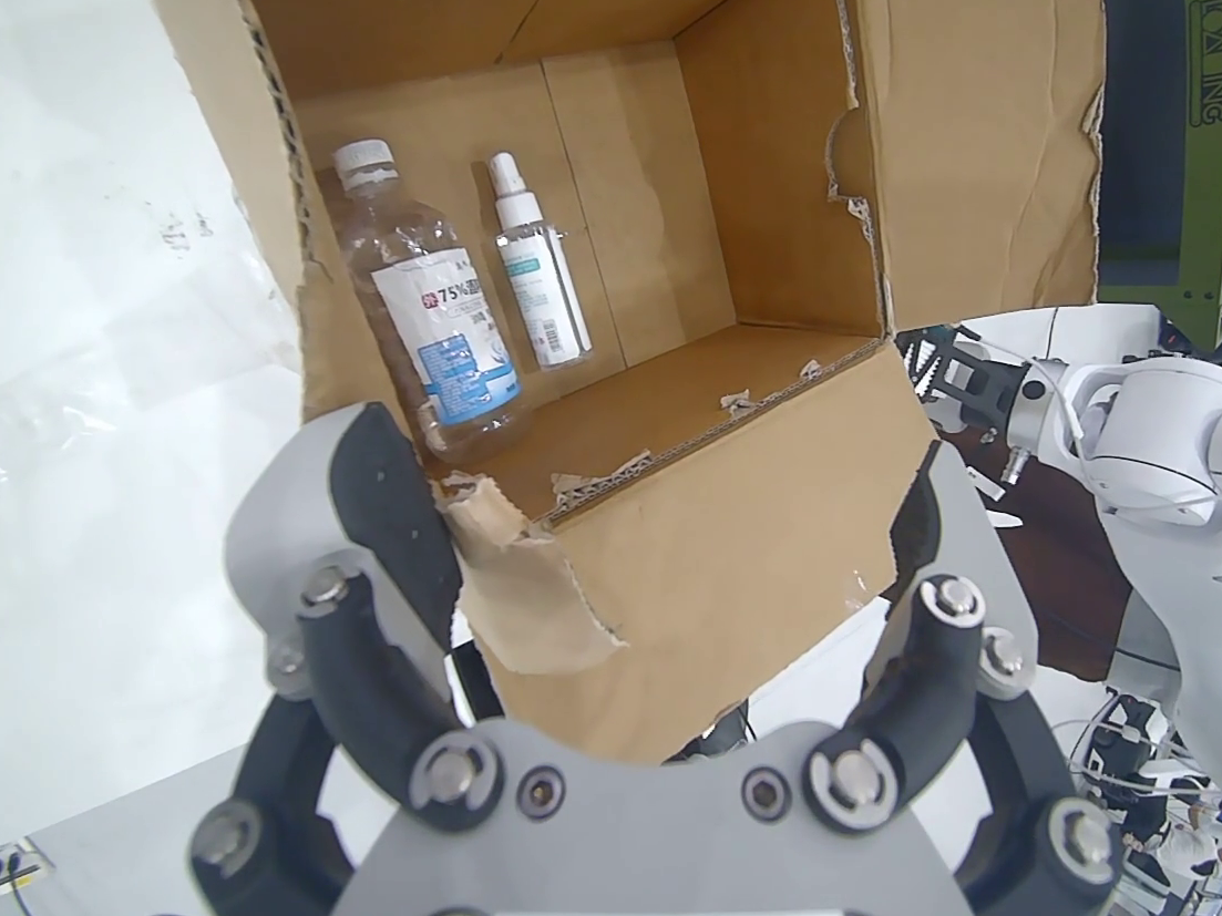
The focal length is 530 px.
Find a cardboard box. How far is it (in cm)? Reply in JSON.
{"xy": [798, 136], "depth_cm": 33.4}
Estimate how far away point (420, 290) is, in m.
0.274
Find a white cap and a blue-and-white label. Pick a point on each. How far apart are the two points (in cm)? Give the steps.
White cap: at (365, 153), depth ≈ 27.0 cm
Blue-and-white label: at (434, 299), depth ≈ 27.8 cm
Gap across the image ≈ 8.4 cm
Depth gap = 27.8 − 27.0 = 0.8 cm
Total distance = √(gap across the image² + depth gap²) = √(8.4² + 0.8²) = 8.4 cm
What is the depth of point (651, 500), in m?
0.257
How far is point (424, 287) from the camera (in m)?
0.275
